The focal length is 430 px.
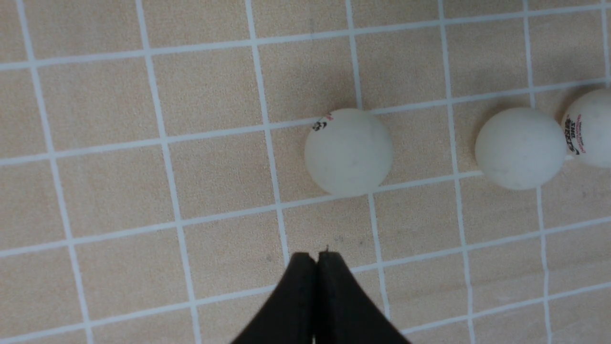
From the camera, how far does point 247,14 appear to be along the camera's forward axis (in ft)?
0.649

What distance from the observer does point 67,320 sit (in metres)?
0.195

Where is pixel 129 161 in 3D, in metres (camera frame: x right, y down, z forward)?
(-0.080, -0.007, 0.194)

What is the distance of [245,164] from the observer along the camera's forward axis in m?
0.204

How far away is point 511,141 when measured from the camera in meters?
0.196

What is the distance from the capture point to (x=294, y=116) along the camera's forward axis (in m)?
0.206

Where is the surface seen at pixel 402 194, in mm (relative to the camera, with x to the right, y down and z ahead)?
(49, 8, 221)

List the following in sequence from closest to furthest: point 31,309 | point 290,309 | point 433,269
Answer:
point 290,309 → point 31,309 → point 433,269

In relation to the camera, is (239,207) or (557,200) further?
(557,200)

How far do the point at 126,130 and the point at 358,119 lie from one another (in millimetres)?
103

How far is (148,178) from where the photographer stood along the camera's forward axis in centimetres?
19.6

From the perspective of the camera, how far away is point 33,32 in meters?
0.182

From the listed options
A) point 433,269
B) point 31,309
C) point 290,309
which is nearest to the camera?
point 290,309

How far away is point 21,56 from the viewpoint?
18.2 centimetres

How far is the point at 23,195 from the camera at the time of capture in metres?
0.187

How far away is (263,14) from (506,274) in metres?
0.185

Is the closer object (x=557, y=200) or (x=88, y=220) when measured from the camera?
(x=88, y=220)

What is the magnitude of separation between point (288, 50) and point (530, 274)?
0.178 metres

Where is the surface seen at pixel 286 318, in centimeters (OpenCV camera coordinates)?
(-0.4, 2.7, 8.2)

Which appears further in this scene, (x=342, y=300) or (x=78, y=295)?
(x=78, y=295)

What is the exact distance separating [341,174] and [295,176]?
3.7cm

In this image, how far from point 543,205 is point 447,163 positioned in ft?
0.205

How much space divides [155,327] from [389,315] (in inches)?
4.57
